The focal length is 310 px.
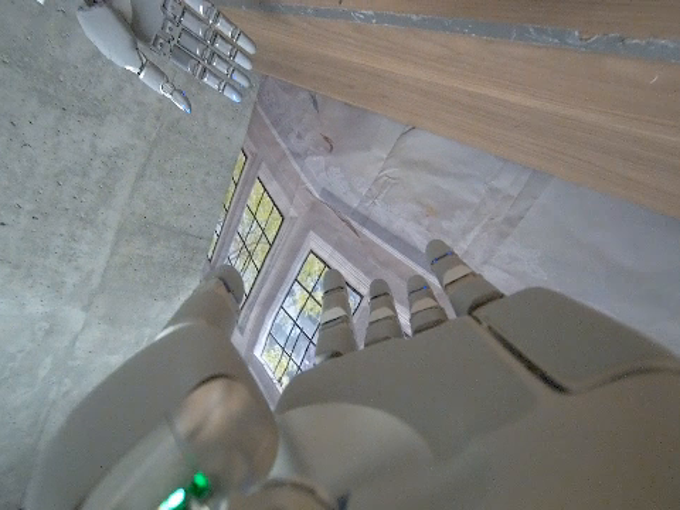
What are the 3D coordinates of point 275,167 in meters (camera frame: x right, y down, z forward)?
(-0.159, -0.195, 0.771)

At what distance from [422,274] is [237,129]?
0.756m

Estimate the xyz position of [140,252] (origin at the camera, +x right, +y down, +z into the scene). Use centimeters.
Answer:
(-60.0, -0.5, 93.3)

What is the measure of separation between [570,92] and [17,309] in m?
1.156

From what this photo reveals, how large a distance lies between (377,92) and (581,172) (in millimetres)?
311

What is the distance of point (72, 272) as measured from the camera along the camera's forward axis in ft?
2.706

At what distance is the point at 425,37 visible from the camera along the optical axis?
0.323 meters

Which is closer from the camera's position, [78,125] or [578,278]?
[578,278]

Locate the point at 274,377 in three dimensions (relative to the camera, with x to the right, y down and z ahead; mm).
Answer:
(-145, 247, 681)

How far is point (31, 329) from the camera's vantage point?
0.813 metres

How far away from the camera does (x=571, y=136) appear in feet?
1.125

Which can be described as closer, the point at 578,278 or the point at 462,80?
the point at 462,80

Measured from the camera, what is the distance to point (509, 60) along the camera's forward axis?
28.6 centimetres

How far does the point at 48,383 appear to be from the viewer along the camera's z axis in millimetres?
905

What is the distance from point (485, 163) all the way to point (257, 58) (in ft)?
1.840

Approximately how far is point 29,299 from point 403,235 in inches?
37.06

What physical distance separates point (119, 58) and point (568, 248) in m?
0.576

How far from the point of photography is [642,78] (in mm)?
231

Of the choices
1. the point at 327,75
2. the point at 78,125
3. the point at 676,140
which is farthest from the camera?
the point at 78,125

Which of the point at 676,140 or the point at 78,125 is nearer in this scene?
the point at 676,140

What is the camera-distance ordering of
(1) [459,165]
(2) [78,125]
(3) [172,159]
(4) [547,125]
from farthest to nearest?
(3) [172,159] → (2) [78,125] → (1) [459,165] → (4) [547,125]

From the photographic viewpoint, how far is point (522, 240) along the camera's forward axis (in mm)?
452

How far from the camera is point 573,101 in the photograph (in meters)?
0.292
